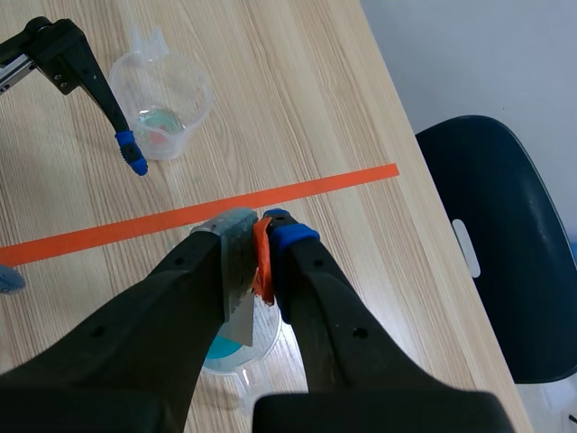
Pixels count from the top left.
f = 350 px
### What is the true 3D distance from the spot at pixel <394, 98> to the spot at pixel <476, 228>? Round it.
About 27 cm apart.

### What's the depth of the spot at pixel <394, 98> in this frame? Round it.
The camera is 59 cm from the spot at pixel <394, 98>.

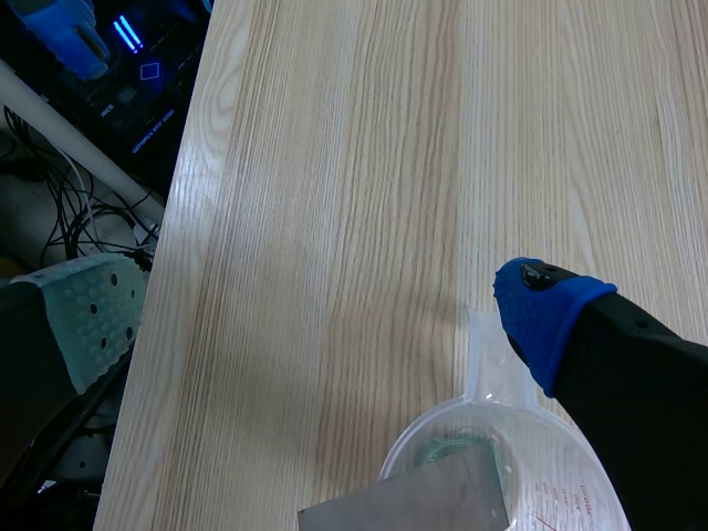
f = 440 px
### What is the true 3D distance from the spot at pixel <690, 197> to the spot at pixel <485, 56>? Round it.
About 18 cm apart.

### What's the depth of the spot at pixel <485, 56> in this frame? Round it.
The camera is 34 cm from the spot at pixel <485, 56>.

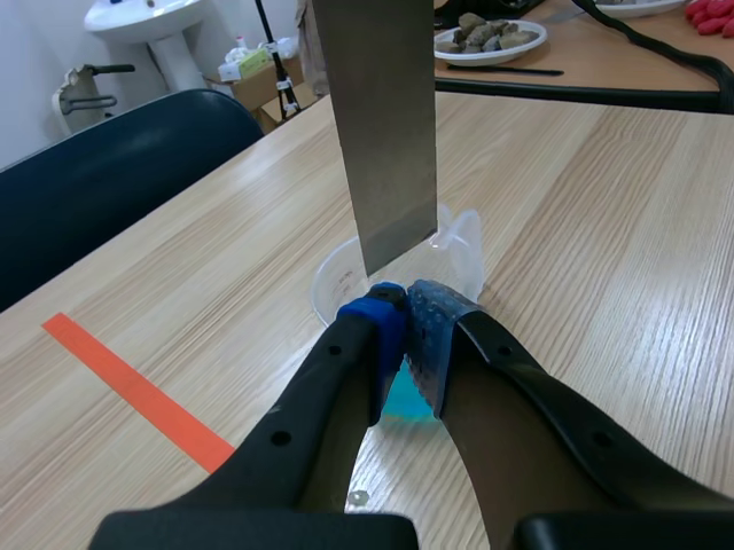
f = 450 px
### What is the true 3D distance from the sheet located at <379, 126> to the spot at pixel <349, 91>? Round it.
About 2 cm apart.

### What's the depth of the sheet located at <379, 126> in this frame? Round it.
The camera is 16 cm from the sheet located at <379, 126>.

